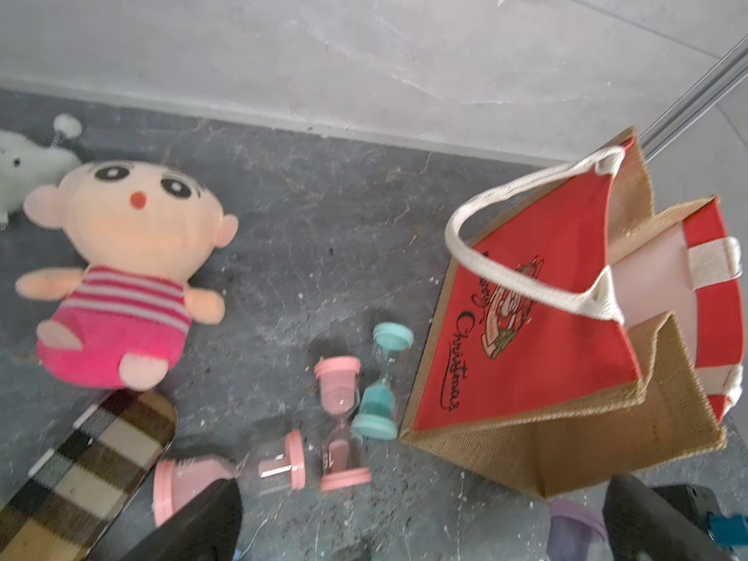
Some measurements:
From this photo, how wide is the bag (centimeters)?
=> around 29.6 centimeters
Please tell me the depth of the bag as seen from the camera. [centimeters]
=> around 25.1 centimeters
